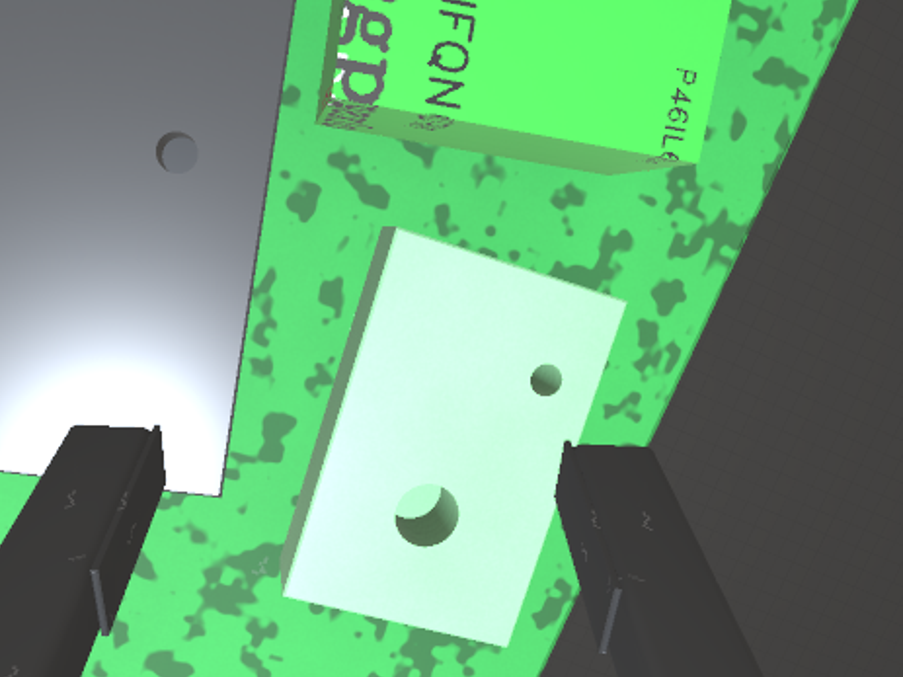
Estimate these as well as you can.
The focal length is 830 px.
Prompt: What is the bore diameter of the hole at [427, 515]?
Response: 1.3cm.

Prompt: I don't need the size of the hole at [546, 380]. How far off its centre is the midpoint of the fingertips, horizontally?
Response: 4.1cm.

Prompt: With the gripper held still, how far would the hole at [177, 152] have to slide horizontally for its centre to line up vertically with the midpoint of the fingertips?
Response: 4.9cm.

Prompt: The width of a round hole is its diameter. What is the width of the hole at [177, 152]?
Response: 0.6cm.

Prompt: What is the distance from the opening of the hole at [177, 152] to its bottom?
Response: 0.9cm.

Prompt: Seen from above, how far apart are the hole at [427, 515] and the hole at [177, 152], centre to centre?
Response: 7.9cm.

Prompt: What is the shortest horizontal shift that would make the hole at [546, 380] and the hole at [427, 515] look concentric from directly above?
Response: 3.5cm.

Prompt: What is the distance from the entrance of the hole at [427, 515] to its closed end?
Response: 1.6cm.

